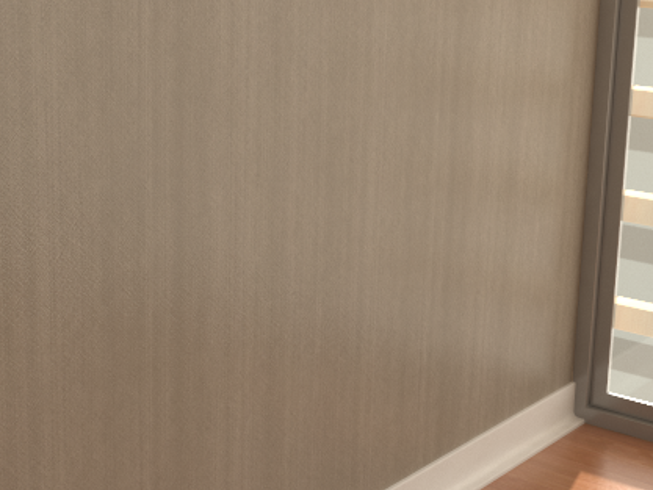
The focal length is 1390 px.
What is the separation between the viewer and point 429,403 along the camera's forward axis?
3.56 m

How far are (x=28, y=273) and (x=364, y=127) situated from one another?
3.29 ft

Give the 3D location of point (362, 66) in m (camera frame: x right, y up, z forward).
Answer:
(0.08, 0.39, 3.05)

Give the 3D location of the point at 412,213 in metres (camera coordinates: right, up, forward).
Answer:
(0.20, 0.08, 3.33)

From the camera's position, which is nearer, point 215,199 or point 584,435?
point 215,199

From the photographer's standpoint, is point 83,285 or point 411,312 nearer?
point 83,285

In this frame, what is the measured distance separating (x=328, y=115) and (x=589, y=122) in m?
1.28

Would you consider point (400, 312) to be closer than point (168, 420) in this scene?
No

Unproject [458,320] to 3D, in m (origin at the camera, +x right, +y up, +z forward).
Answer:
(0.33, -0.19, 3.60)

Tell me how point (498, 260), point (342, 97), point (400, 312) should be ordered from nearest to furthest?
1. point (342, 97)
2. point (400, 312)
3. point (498, 260)

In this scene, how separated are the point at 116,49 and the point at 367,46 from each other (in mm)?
782

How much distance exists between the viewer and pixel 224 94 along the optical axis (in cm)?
269

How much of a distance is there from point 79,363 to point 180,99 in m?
0.53

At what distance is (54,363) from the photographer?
8.02 feet

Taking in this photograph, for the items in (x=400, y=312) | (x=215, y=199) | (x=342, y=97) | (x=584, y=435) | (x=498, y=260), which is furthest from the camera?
(x=584, y=435)

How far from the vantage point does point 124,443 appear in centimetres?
264

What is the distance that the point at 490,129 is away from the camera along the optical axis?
3.57 meters

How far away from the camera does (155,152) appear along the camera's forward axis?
8.40 ft

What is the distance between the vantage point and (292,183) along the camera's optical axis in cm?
292

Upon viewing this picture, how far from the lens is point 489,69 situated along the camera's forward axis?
138 inches

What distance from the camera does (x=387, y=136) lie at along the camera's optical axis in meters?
3.18

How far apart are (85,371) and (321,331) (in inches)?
28.9

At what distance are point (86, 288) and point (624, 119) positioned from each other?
2022 mm
